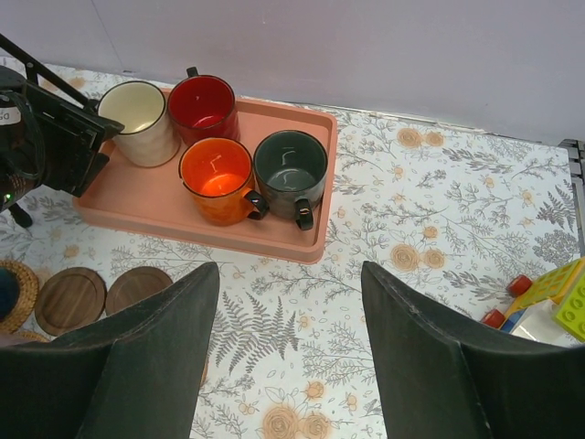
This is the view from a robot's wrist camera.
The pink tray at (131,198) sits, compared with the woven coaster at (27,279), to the right in the photo.
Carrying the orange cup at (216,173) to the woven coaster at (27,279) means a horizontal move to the left in the frame.
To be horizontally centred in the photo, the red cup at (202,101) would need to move right.
